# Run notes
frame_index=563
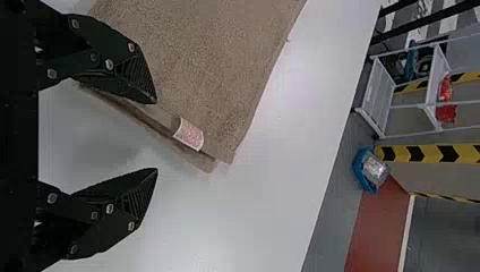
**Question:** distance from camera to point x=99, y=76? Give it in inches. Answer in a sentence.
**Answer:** From the lens, point x=99, y=76 is about 5.6 inches away.

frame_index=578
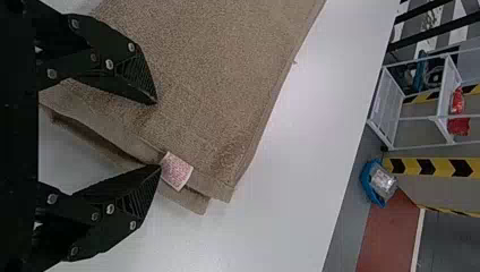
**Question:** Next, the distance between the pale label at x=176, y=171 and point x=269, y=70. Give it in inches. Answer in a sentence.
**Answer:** A string stretched from the pale label at x=176, y=171 to point x=269, y=70 would measure 5.7 inches.

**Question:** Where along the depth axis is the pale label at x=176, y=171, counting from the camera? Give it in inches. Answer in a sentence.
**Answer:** The pale label at x=176, y=171 lies at roughly 7.6 inches from the camera.

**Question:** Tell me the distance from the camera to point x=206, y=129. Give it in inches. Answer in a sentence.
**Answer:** The distance from the camera to point x=206, y=129 comes out to 8.6 inches.

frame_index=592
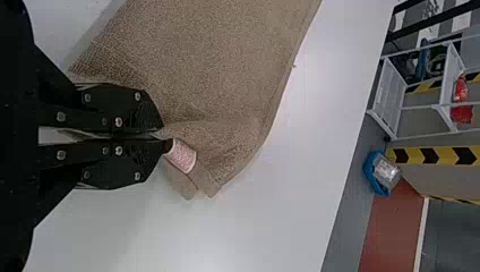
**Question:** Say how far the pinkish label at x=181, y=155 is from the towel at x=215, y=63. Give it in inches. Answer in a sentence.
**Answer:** A string stretched from the pinkish label at x=181, y=155 to the towel at x=215, y=63 would measure 3.8 inches.

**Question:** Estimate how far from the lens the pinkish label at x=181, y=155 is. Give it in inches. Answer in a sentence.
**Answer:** The pinkish label at x=181, y=155 appears at a camera distance of 7.6 inches.

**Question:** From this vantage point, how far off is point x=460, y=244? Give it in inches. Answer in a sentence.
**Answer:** Looking through the camera, point x=460, y=244 is about 110.6 inches away.

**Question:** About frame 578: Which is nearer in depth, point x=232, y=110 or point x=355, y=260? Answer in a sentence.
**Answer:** Point x=232, y=110 and point x=355, y=260 differ in depth, and the closer of them is point x=232, y=110.

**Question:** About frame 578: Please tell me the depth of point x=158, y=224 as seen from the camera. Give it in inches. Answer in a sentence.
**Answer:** In camera coordinates, point x=158, y=224 has a depth of 7.7 inches.

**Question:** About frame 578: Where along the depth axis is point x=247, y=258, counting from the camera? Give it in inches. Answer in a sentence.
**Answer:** In camera coordinates, point x=247, y=258 has a depth of 9.4 inches.

